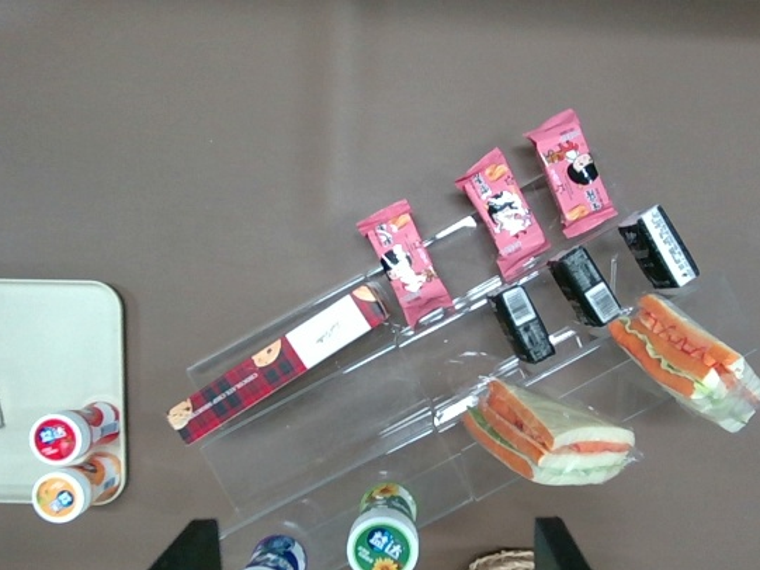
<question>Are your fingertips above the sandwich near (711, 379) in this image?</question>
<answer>No</answer>
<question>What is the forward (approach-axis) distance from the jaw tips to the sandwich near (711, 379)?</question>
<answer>22.1 cm</answer>
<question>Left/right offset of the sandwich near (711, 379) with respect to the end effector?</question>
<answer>Right: 21.4 cm</answer>
